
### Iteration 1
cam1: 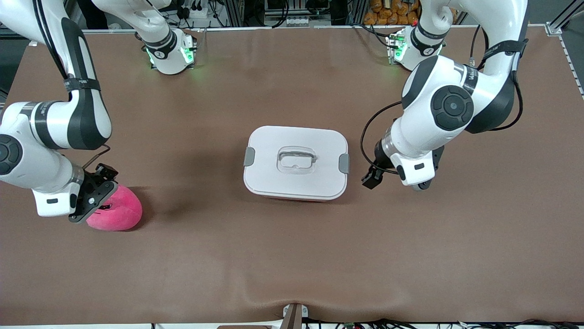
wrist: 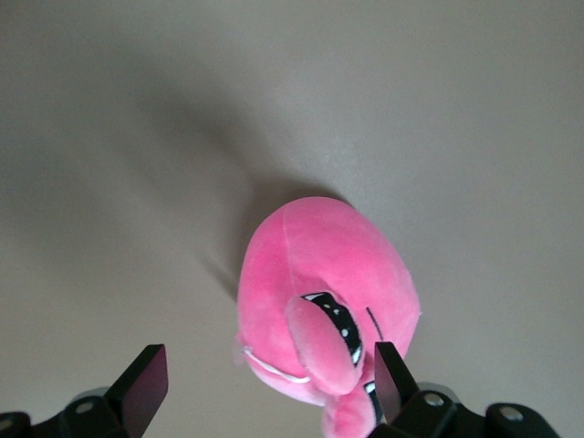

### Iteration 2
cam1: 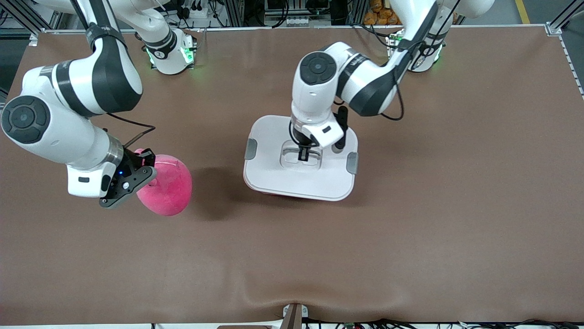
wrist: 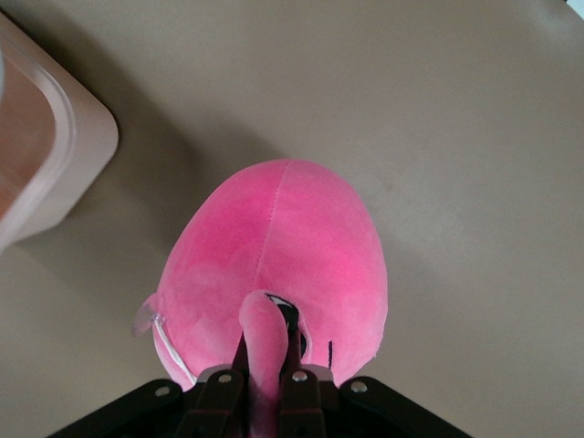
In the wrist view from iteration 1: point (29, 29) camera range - 31.3 centimetres.
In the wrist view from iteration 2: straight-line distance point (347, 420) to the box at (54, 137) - 33.7 centimetres.
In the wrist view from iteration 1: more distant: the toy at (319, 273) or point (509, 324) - Point (509, 324).
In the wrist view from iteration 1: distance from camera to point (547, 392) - 43.2 centimetres.
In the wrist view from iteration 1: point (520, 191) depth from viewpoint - 36.7 centimetres.
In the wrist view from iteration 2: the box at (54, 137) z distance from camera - 31.3 centimetres.
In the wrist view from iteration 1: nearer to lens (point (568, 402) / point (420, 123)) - Point (420, 123).
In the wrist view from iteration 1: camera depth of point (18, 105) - 32.9 centimetres.
